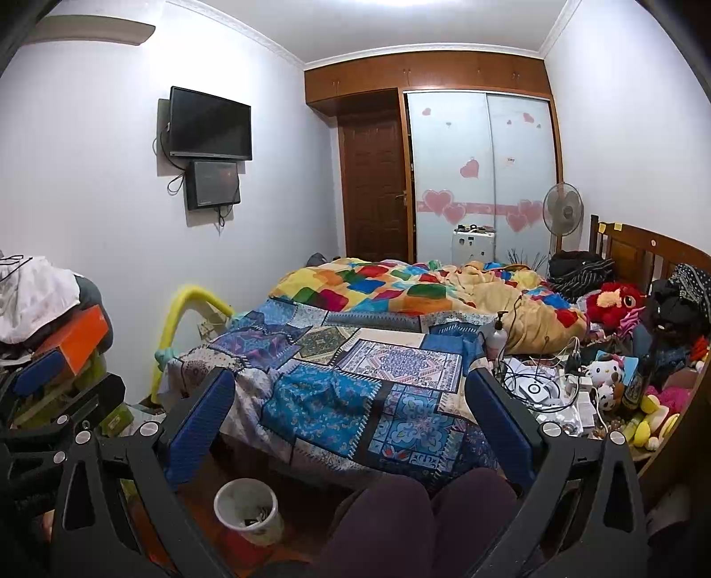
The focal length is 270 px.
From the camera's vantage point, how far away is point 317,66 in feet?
7.211

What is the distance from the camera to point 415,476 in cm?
49.0

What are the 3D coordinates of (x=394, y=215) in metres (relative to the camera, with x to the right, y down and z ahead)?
(0.573, -0.945, 3.182)

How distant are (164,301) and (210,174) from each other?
78.0 cm

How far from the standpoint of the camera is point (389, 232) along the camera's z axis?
128.78 inches

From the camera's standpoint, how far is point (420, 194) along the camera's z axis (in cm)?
241.5

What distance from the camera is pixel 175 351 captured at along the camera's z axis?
111.1 centimetres

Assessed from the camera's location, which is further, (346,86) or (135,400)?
(346,86)

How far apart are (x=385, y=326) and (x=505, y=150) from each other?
221.2cm

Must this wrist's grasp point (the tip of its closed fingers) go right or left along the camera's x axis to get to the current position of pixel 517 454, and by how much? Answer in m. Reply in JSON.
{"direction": "right", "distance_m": 0.059}

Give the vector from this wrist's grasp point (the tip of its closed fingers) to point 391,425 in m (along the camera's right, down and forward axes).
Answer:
(0.100, 0.257, 0.432)

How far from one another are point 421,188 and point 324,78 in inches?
64.10

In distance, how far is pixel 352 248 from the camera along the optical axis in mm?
3523

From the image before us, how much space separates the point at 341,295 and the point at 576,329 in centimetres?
99.5

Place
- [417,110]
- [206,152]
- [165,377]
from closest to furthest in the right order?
[165,377] < [206,152] < [417,110]

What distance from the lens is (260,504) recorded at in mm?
662

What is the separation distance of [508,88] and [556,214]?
4.439 ft

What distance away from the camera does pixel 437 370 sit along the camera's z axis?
0.668 m

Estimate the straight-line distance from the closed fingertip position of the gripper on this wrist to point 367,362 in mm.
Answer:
630

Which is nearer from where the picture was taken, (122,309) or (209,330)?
(122,309)

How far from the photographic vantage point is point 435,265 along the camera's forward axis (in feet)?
5.316

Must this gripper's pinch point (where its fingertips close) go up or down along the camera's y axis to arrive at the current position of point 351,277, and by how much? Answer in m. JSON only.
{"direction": "up", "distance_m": 0.122}

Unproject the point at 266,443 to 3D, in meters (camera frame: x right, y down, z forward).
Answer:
(-0.208, 0.386, 0.612)

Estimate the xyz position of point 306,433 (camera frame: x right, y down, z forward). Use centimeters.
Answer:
(-9.4, 32.8, 58.3)

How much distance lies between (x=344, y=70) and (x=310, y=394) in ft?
9.833

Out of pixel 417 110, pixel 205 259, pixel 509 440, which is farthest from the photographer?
pixel 417 110

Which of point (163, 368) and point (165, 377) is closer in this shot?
point (165, 377)
